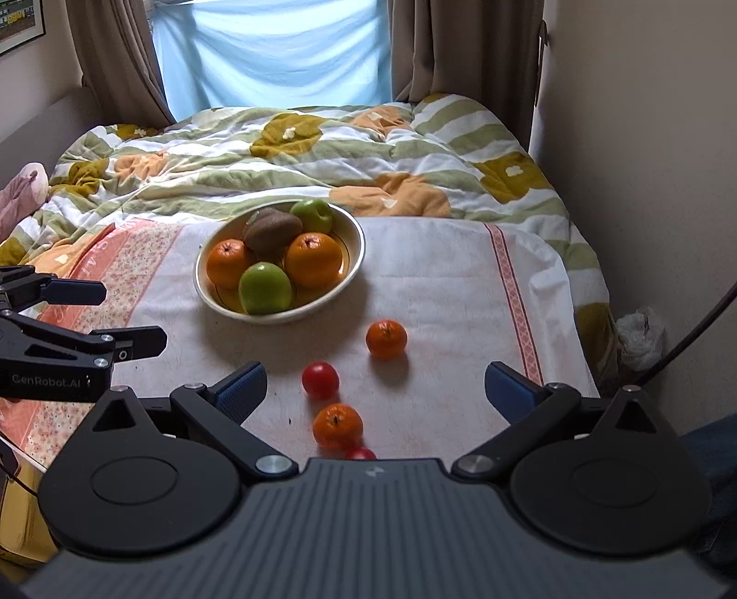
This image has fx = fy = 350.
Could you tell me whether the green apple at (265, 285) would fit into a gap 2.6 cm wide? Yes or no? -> no
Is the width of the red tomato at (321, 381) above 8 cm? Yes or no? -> no
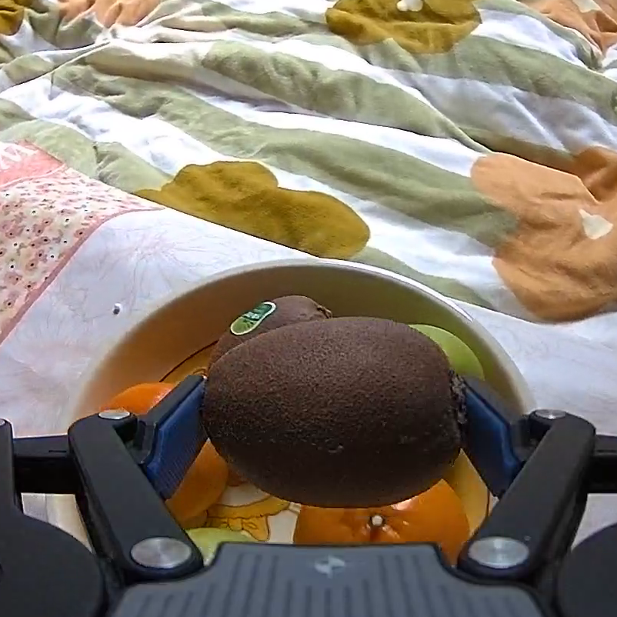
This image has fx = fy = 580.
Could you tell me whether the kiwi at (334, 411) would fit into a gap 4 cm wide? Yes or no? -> no
